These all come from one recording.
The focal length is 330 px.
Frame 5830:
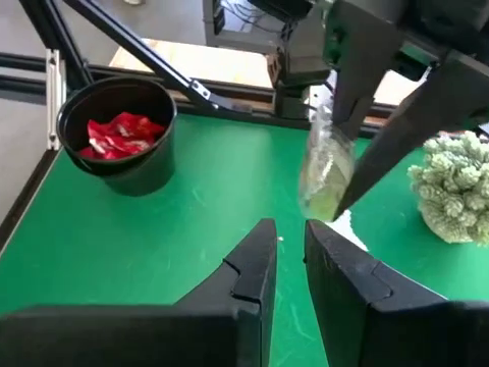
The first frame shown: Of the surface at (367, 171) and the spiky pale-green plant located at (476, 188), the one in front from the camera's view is the surface at (367, 171).
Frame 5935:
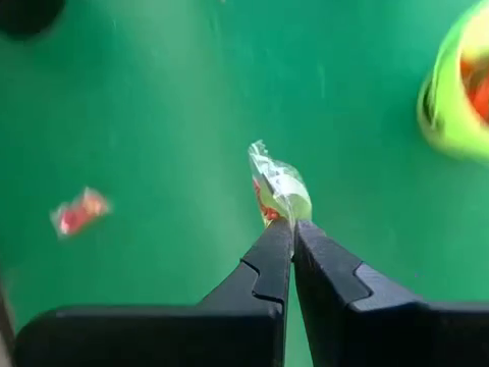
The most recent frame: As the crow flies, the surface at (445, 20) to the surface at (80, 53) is 0.44 m.
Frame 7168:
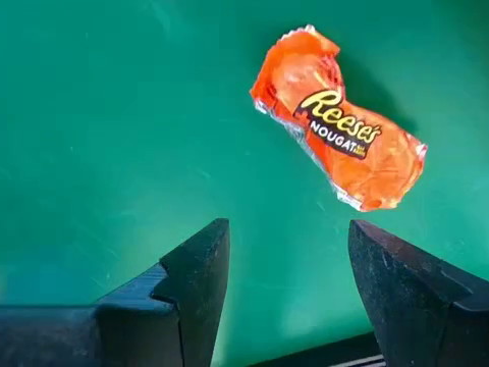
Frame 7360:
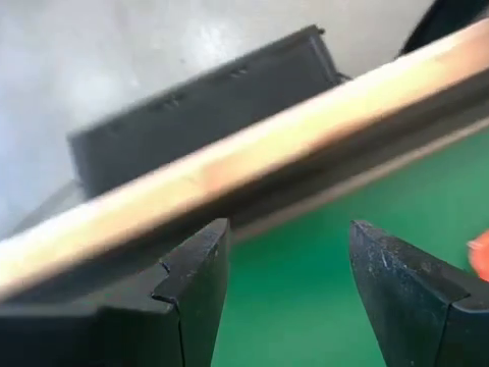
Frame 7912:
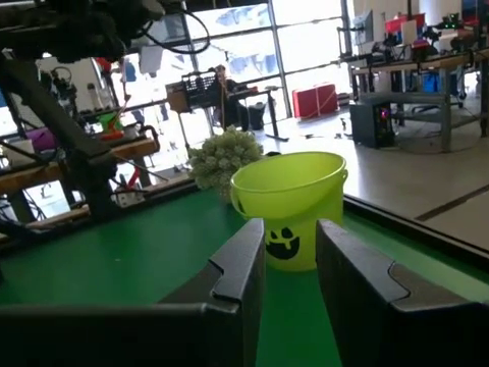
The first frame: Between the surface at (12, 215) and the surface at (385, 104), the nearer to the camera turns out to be the surface at (12, 215).
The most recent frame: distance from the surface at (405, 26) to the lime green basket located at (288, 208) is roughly 2.98 m
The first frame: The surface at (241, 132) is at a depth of 0.57 m.
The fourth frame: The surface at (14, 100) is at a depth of 1.14 m.
